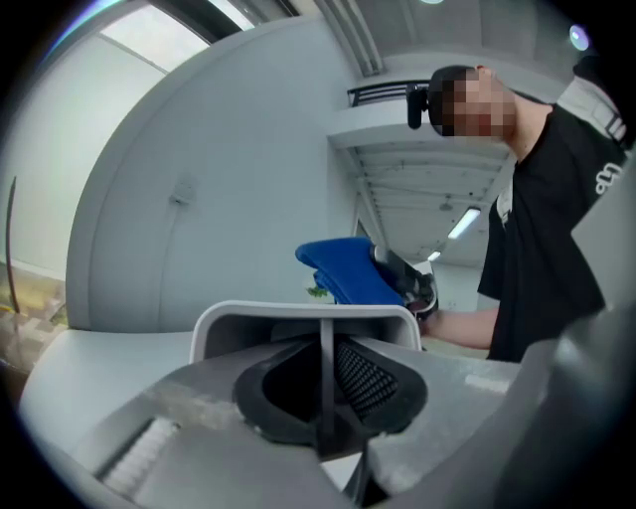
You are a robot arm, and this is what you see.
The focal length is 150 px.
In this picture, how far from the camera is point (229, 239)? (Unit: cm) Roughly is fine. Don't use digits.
sixty-four centimetres
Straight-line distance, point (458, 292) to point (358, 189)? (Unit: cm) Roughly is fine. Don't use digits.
three hundred eighty-six centimetres
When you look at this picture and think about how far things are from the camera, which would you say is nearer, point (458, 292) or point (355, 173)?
point (355, 173)
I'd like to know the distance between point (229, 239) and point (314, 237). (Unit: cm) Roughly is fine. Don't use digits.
seventy-three centimetres
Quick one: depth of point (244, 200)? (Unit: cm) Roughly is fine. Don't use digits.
sixty-eight centimetres
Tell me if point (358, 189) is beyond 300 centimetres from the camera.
no
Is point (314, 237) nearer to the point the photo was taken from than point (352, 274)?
no
